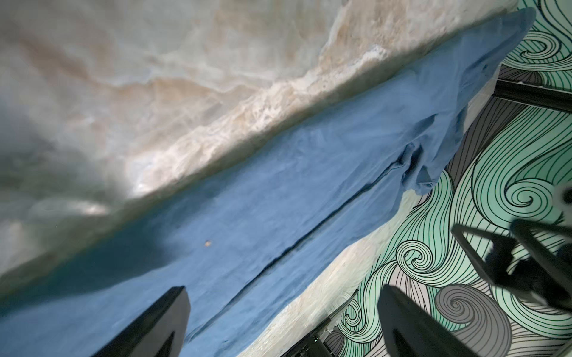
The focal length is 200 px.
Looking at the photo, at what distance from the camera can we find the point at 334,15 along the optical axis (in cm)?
10.3

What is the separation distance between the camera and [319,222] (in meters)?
0.195

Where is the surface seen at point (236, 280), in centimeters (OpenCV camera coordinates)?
(-3.5, 7.1, 15.4)

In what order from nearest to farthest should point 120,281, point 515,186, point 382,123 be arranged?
point 120,281
point 382,123
point 515,186

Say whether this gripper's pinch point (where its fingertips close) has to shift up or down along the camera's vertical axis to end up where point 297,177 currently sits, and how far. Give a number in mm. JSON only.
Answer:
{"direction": "up", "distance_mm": 53}

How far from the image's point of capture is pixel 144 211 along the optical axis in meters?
0.091

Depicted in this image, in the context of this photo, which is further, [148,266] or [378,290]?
[378,290]

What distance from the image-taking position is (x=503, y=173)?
1.801 feet

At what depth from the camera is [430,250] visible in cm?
65.9

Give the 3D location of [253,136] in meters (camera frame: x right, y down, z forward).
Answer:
(-0.016, -0.022, 0.108)

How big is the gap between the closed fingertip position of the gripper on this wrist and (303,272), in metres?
0.141

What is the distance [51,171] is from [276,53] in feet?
0.308

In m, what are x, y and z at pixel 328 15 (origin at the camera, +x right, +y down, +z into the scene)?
(0.023, -0.078, 0.101)

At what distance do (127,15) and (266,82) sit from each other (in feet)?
0.177

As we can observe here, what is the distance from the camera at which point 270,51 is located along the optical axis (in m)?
0.091

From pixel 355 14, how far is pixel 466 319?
848 mm

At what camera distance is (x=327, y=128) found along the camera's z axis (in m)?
0.127

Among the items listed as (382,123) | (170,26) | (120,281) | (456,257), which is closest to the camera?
(170,26)

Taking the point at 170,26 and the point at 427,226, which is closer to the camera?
the point at 170,26

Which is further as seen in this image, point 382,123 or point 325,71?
point 382,123

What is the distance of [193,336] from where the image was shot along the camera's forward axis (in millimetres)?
161

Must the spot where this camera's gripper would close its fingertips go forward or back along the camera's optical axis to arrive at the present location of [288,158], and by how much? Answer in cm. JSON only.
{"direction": "forward", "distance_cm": 2.4}

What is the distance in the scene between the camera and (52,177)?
66 mm

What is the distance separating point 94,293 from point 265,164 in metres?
0.094

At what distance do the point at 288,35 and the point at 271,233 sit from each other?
0.370 feet

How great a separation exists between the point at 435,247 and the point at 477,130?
355 millimetres

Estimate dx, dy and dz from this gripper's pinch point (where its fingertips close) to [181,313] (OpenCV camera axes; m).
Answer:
(-0.045, 0.005, -0.007)
